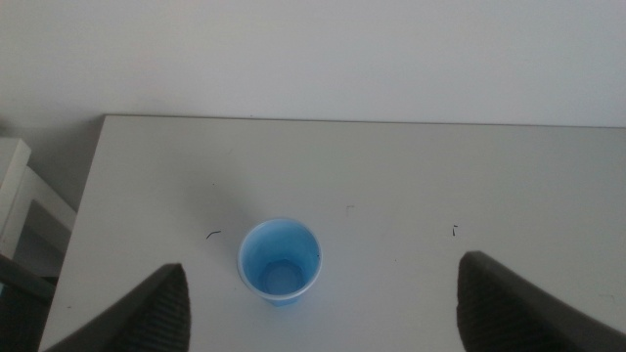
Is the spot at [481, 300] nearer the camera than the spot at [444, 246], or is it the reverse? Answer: The nearer one is the spot at [481, 300].
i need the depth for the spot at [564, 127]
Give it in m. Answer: Roughly 0.559 m from the viewpoint.
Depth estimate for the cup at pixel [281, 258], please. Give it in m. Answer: 0.454 m, roughly.
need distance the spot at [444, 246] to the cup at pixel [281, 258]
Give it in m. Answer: approx 0.173 m
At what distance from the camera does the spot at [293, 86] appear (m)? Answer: Roughly 0.491 m.
